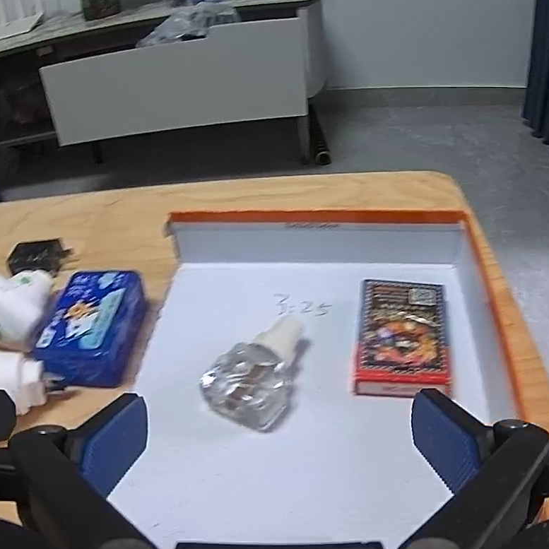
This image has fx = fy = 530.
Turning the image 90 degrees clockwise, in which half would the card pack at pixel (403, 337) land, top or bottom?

bottom

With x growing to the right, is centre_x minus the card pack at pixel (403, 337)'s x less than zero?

yes

